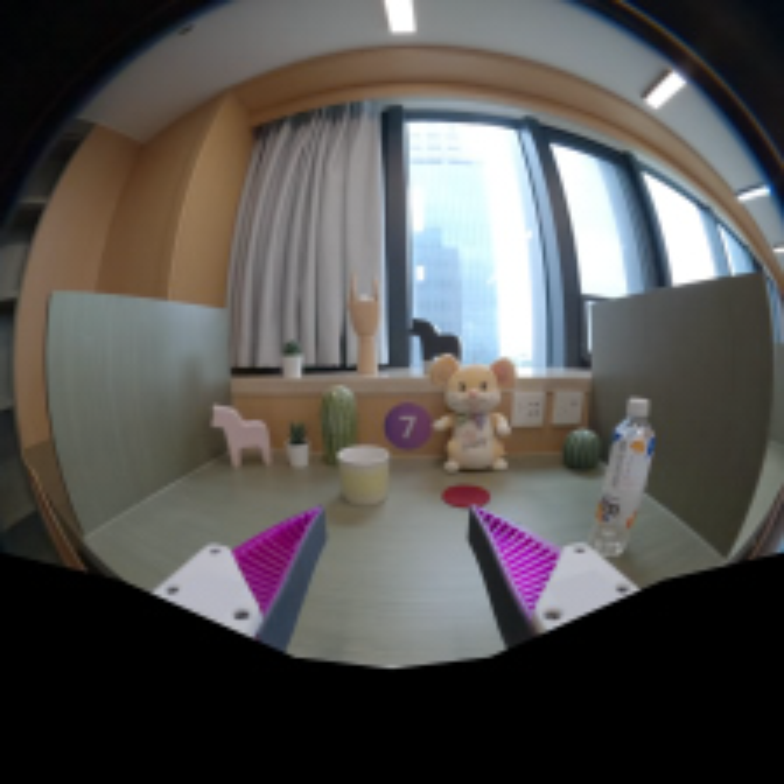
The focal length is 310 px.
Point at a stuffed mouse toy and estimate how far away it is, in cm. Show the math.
Pixel: (470, 393)
Edges: (472, 365), (472, 467)
Apparent span = 467 - 365 = 102 px
Actual span ≈ 22.0 cm
Distance = focal length × actual span / apparent span = 310 × 22.0 / 102 = 66.9 cm
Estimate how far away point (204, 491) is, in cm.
51.5
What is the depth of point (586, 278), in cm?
120.6
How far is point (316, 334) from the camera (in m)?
1.049
